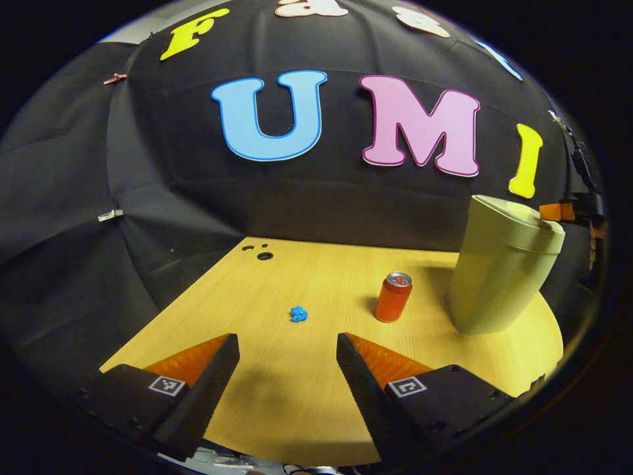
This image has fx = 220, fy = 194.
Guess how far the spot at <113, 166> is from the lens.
435 millimetres

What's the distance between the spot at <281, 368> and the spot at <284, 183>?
546 millimetres

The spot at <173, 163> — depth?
587 millimetres

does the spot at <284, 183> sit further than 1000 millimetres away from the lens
nope

